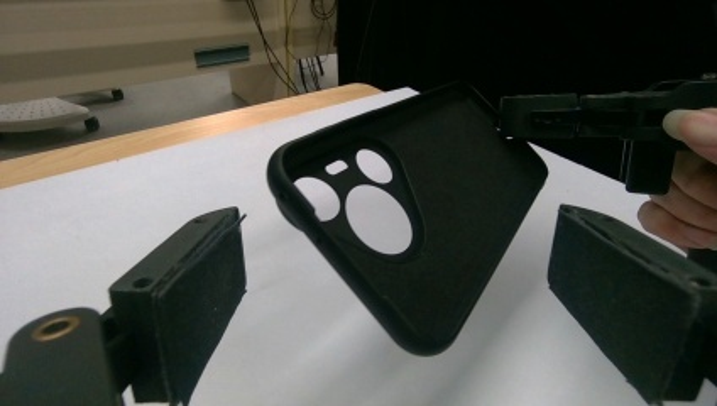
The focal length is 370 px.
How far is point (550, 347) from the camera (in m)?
0.226
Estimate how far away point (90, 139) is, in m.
1.514
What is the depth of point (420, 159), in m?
0.164
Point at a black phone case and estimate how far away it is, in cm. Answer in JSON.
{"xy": [467, 181], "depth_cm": 17.5}
